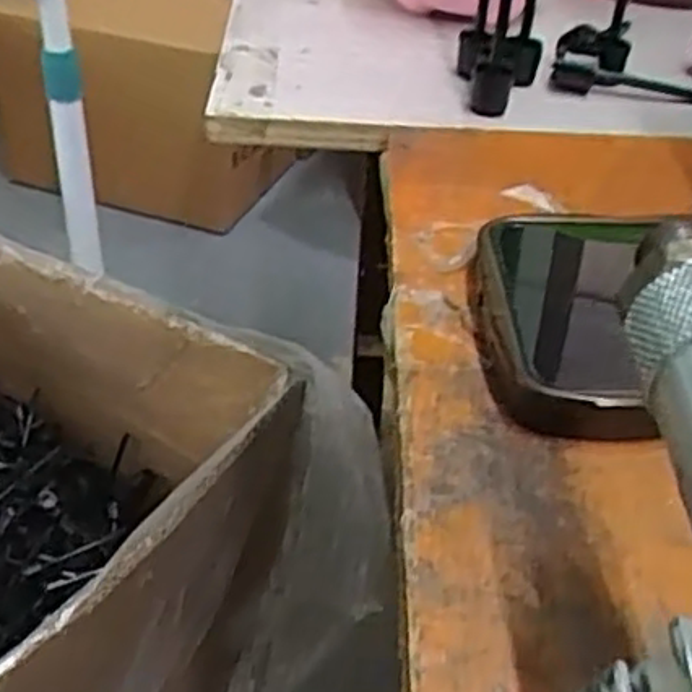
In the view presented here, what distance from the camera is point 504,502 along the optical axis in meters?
0.214

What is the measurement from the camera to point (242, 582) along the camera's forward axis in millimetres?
687

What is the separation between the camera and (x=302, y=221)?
161.1 centimetres

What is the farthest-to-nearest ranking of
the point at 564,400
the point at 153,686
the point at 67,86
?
1. the point at 67,86
2. the point at 153,686
3. the point at 564,400

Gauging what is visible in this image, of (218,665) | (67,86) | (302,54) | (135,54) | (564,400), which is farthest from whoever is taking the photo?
(135,54)

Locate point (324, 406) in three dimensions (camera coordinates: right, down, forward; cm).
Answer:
(-1.4, 4.0, 65.9)

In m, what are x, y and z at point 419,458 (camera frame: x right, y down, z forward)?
(0.016, 0.025, 0.222)

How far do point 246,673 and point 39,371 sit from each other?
1.223 feet

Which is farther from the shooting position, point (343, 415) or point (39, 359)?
point (39, 359)

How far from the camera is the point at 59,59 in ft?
3.496

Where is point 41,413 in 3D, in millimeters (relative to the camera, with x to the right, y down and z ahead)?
(-274, 61, 904)

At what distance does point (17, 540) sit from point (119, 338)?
20.2 centimetres

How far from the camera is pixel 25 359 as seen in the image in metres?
0.864

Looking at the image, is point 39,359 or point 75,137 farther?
point 75,137

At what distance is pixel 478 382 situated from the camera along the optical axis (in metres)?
0.242

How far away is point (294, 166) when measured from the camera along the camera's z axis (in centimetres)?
151.6

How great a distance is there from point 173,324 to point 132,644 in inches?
9.18

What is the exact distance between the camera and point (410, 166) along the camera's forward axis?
0.326 m

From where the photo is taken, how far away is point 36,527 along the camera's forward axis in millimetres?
806

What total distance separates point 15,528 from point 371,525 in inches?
12.15

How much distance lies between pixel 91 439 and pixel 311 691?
0.350 meters

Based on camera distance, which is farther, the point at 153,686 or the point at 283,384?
the point at 283,384

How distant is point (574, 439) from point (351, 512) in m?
0.447
